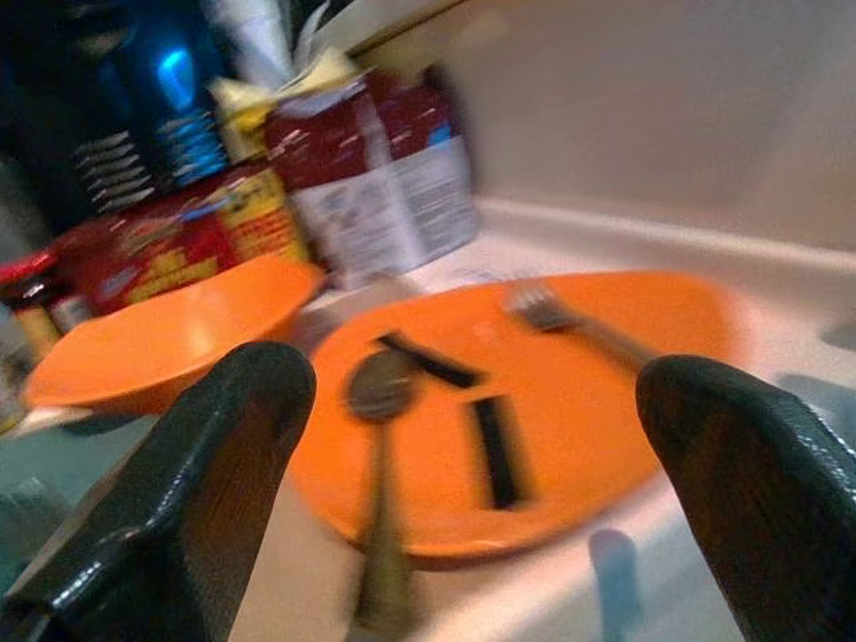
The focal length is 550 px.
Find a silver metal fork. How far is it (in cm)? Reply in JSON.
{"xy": [532, 301], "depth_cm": 33.6}
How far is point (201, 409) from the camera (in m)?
0.070
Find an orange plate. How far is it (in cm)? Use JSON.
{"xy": [209, 317], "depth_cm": 42.7}
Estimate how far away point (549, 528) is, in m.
0.181
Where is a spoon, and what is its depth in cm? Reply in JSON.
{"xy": [381, 384], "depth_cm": 29.7}
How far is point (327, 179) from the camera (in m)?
0.457
